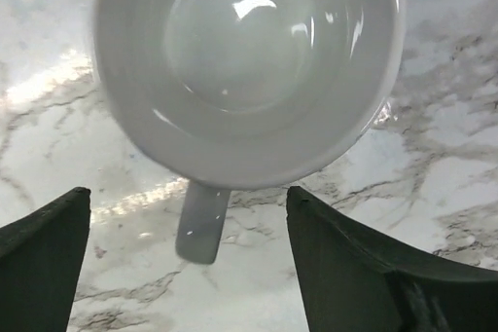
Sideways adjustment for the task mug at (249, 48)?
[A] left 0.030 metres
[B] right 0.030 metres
[B]
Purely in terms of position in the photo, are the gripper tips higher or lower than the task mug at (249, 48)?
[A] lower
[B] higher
[A]
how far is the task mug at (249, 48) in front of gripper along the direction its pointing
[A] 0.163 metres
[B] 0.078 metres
[B]
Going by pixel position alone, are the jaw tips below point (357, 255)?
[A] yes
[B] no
[B]
